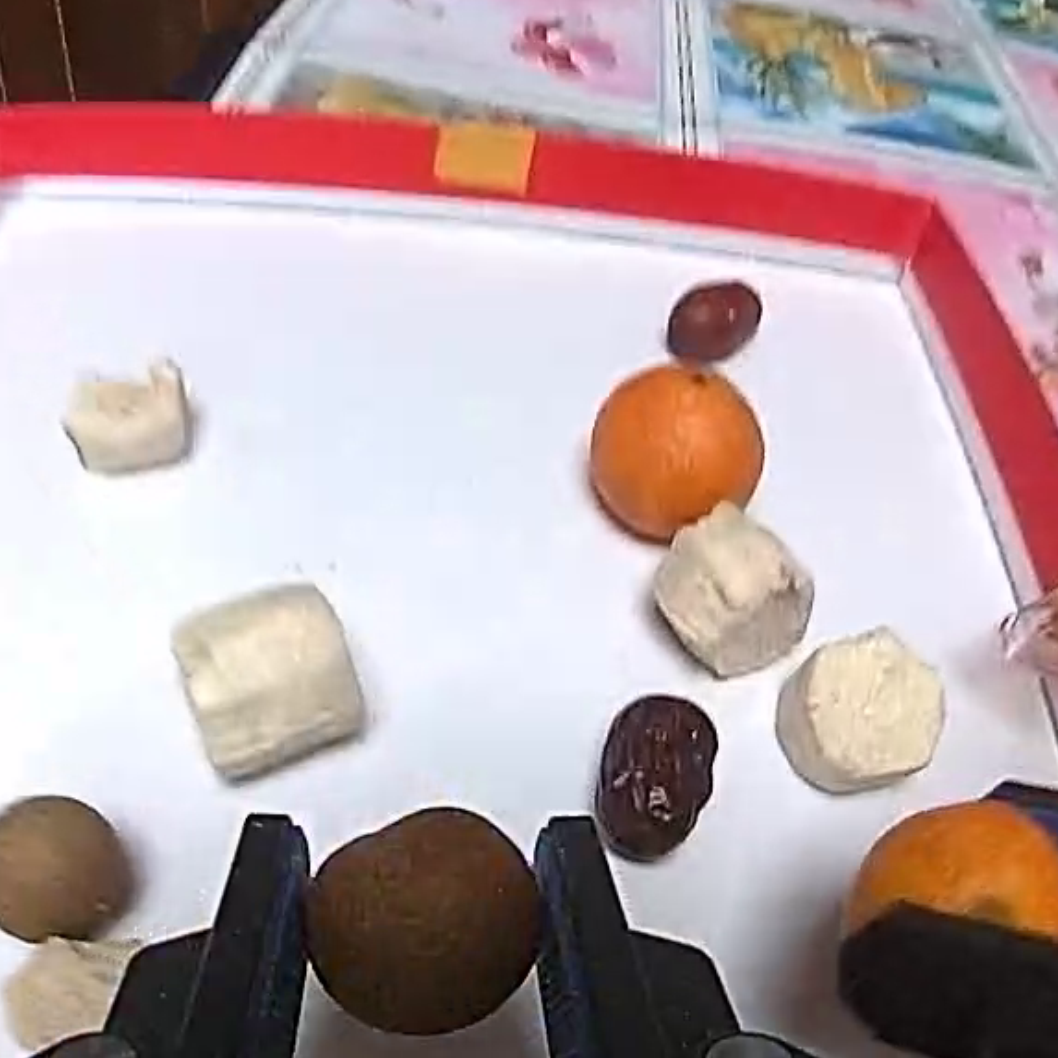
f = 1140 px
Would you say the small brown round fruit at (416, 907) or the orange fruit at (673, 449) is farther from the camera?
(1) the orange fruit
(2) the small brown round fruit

(1)

